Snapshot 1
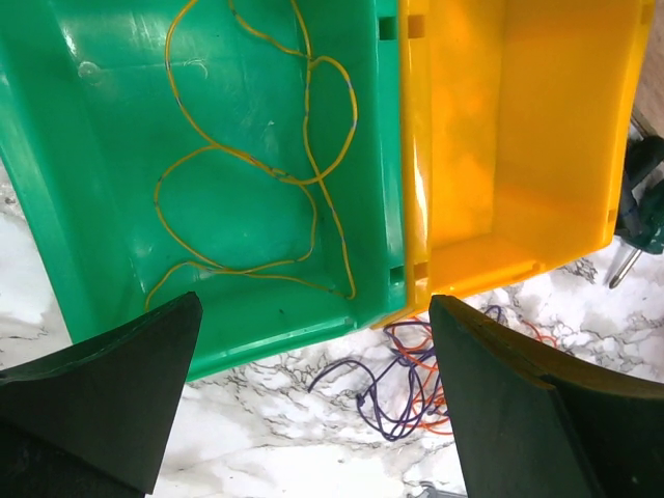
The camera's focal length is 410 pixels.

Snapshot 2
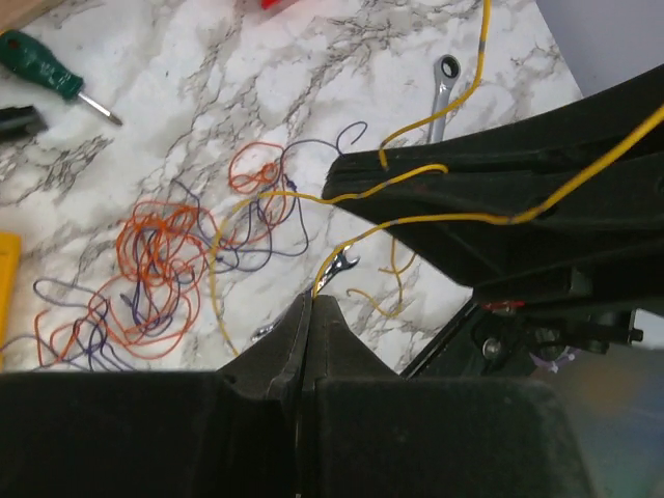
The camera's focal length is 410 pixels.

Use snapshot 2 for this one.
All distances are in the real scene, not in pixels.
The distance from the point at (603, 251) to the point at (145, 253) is 36 cm.
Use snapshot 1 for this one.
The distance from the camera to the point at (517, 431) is 8 cm.
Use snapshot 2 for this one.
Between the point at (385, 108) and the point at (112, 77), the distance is 28 cm.
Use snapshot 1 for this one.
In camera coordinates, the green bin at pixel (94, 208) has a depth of 15 cm.
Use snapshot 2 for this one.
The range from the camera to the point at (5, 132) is 32 cm.
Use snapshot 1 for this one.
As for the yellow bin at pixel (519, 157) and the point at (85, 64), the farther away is the yellow bin at pixel (519, 157).
